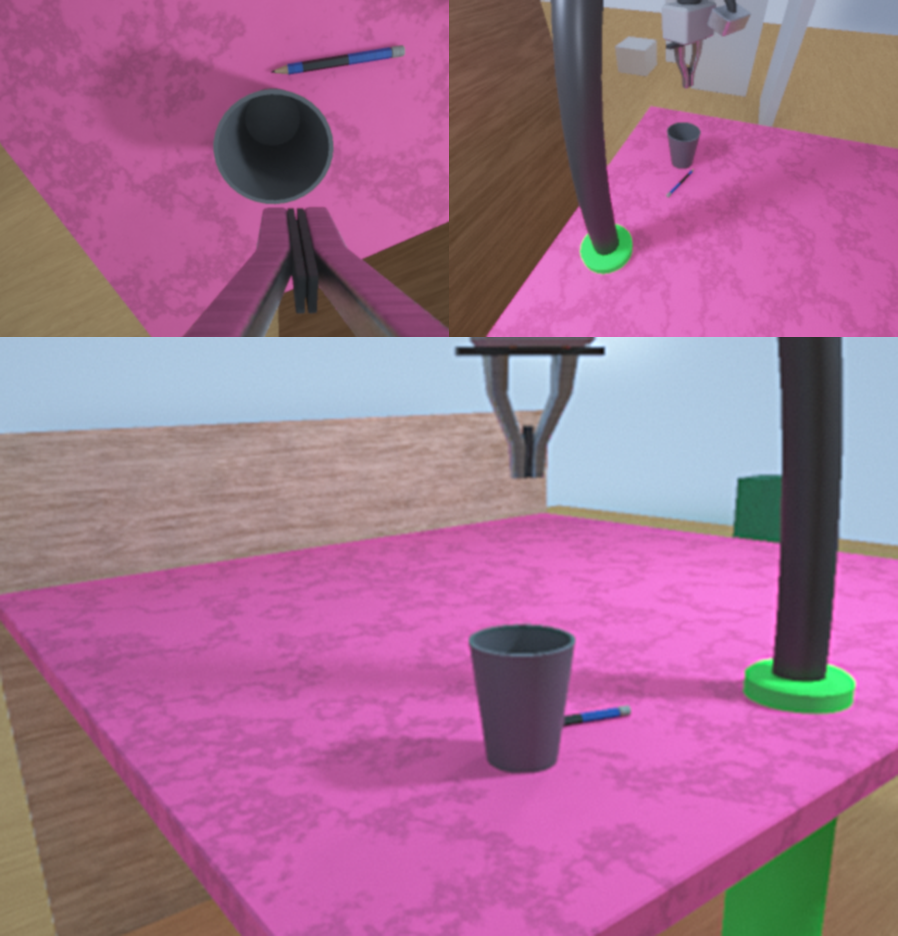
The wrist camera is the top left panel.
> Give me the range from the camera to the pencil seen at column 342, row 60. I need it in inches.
Approximately 11.2 inches.
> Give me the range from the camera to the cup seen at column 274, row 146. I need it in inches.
Approximately 12.6 inches.
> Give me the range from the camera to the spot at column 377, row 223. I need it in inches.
Approximately 13.5 inches.
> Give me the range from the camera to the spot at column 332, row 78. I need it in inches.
Approximately 11.8 inches.
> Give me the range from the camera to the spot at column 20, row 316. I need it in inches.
Approximately 52.0 inches.
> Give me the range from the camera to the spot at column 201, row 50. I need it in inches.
Approximately 12.0 inches.
